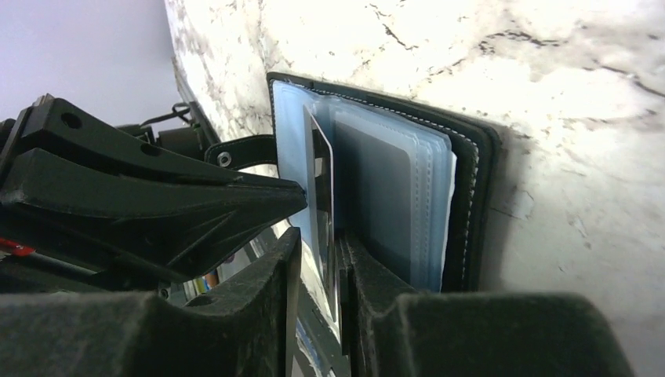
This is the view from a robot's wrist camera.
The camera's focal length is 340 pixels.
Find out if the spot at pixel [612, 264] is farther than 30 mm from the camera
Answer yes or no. yes
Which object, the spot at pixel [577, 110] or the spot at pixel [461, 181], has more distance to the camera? the spot at pixel [461, 181]
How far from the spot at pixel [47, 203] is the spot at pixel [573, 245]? 161 mm
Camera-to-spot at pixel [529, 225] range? 82 mm
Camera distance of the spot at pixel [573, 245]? 73 mm
